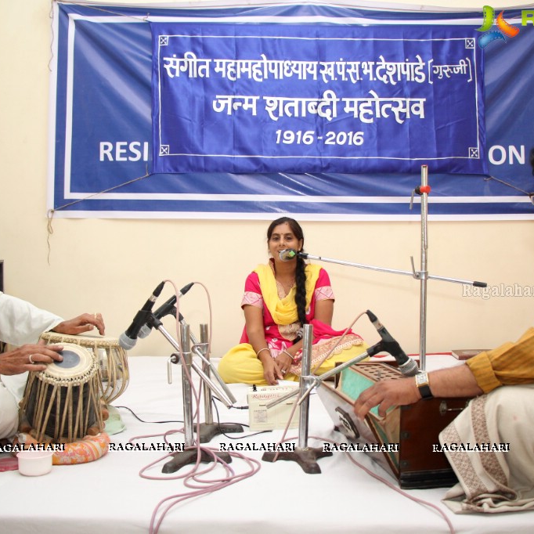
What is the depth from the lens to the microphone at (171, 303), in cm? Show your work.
Opposite edges: (154, 317), (194, 282)
Physical size parallel to the image plane ≈ 14.7 cm
Apparent size = √((194 - 154)² + (317 - 282)²) = 53 px
Focal length ≈ 580 px
Distance from the camera = focal length × physical size / apparent size = 580 × 14.7 / 53 = 160.9 cm
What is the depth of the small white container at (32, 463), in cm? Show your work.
Opposite edges: (17, 463), (52, 463)
Physical size parallel to the image plane ≈ 9.7 cm
Apparent size = 52 - 17 = 35 px
Distance from the camera = focal length × physical size / apparent size = 580 × 9.7 / 35 = 160.7 cm
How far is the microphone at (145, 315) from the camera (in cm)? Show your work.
Opposite edges: (165, 282), (119, 345)
Physical size parallel to the image plane ≈ 20.8 cm
Apparent size = √((165 - 119)² + (345 - 282)²) = 78 px
Distance from the camera = focal length × physical size / apparent size = 580 × 20.8 / 78 = 154.7 cm
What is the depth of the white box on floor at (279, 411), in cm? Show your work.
Opposite edges: (248, 413), (299, 414)
Physical size parallel to the image plane ≈ 17.5 cm
Apparent size = √((299 - 248)² + (414 - 413)²) = 51 px
Distance from the camera = focal length × physical size / apparent size = 580 × 17.5 / 51 = 199.0 cm
